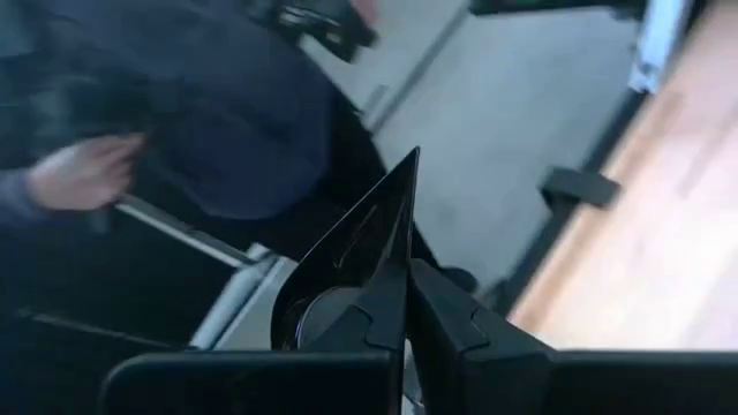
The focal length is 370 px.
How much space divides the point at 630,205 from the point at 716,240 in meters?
0.058

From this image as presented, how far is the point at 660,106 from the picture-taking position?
32.0cm

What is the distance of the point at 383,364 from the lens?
0.035 meters

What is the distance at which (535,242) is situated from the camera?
33.5 centimetres

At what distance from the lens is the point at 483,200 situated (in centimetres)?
131.9

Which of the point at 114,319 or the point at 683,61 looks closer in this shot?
the point at 683,61

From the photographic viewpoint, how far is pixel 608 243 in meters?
0.295

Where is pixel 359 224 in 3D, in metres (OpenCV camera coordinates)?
(-0.003, 0.005, 0.125)

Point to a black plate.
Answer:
(347, 259)

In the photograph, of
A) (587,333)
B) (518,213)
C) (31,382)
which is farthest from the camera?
(31,382)

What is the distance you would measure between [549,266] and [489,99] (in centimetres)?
135.9

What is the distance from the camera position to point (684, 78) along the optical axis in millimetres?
318

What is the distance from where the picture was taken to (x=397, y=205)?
0.118m

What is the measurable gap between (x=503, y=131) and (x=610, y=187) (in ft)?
3.824

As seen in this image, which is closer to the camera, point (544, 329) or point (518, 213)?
point (544, 329)

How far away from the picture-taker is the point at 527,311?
0.311 metres

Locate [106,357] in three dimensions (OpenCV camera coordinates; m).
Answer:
(-1.091, 0.618, 1.555)
